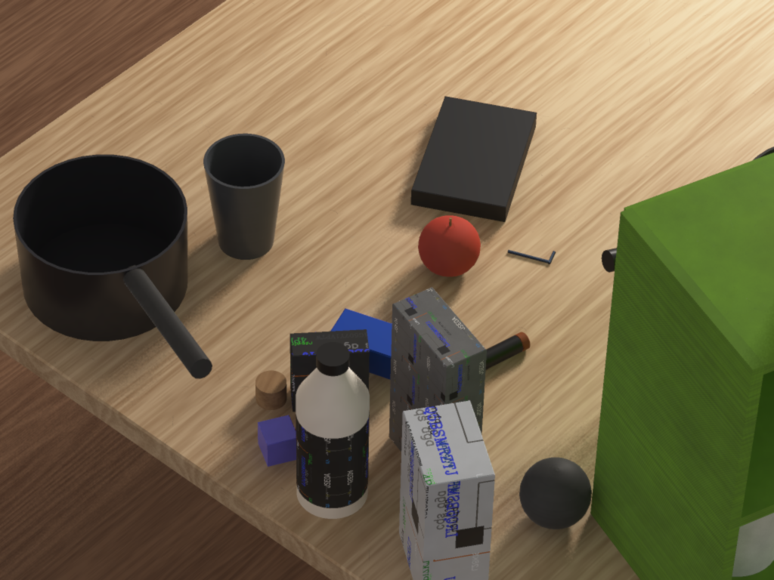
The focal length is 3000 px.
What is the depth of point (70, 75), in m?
4.375
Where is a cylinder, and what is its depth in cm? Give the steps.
Location: (270, 390)
Opposite edges: (270, 371), (270, 409)
Size in the image = 409 - 371 = 38 px
Physical size ≈ 3.7 cm
Depth = focal length * physical size / size in the image = 3000 * 3.7 / 38 = 292.1 cm
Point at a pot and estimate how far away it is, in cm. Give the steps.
Location: (106, 252)
Opposite edges: (23, 286), (188, 260)
Size in the image = sqrt((188 - 23)^2 + (286 - 260)^2) = 167 px
Physical size ≈ 16.3 cm
Depth = focal length * physical size / size in the image = 3000 * 16.3 / 167 = 292.8 cm
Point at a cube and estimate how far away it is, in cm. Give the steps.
Location: (277, 440)
Opposite edges: (272, 419), (283, 462)
Size in the image = sqrt((283 - 272)^2 + (462 - 419)^2) = 44 px
Physical size ≈ 4.2 cm
Depth = focal length * physical size / size in the image = 3000 * 4.2 / 44 = 286.4 cm
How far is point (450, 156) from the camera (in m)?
3.099
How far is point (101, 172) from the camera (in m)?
2.998
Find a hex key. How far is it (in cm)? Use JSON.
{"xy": [534, 257], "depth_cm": 302.4}
